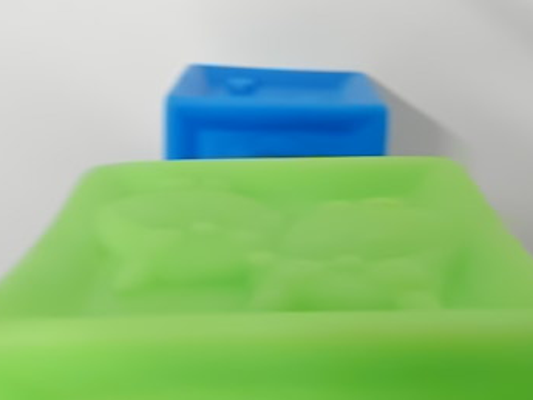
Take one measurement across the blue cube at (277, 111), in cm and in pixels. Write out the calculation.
Actual size ≈ 5.1 cm
Endpoints: (167, 111), (387, 111)
Apparent size = 387 - 167 = 220 px
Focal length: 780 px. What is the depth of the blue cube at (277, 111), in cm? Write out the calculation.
Depth = focal length × actual size / apparent size = 780 × 5.1 / 220 = 18.1 cm
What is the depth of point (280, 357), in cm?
7.3
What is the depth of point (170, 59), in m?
0.228
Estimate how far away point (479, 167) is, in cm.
23.7
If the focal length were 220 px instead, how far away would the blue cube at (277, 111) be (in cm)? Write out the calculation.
Depth = focal length × actual size / apparent size = 220 × 5.1 / 220 = 5.1 cm
